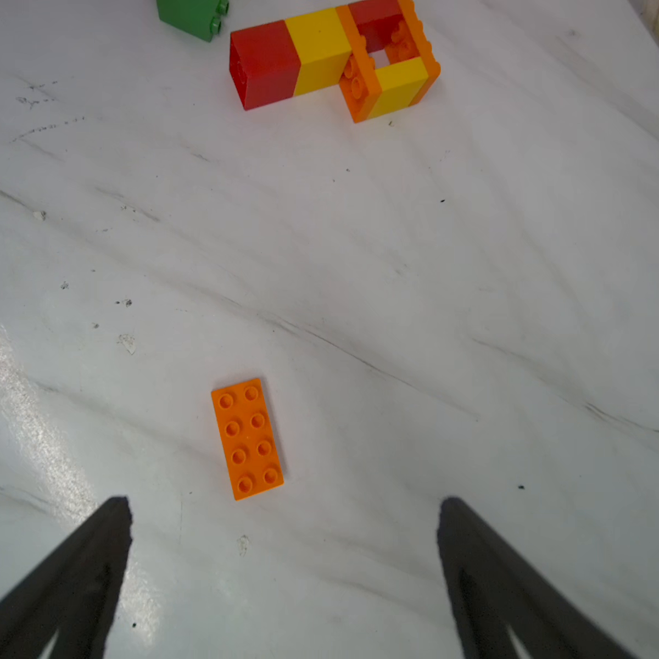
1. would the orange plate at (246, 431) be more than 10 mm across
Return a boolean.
true
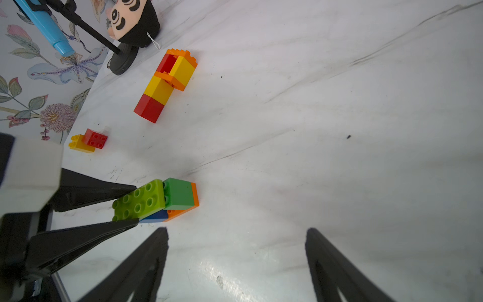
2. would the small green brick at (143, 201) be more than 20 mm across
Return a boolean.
true
